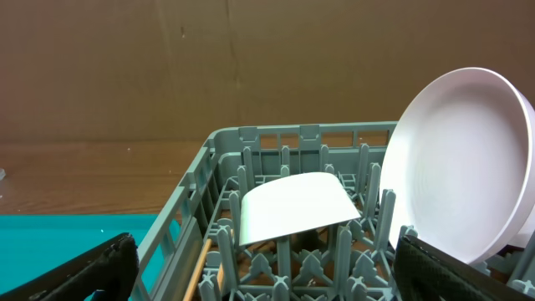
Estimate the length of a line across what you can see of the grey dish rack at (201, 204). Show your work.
Actual size ≈ 22.8 cm
Edge pixels: (161, 211), (392, 211)
Apparent size = 392 - 161 = 231 px
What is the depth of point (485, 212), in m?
0.213
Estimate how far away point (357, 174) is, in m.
0.407
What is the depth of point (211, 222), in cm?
35.8
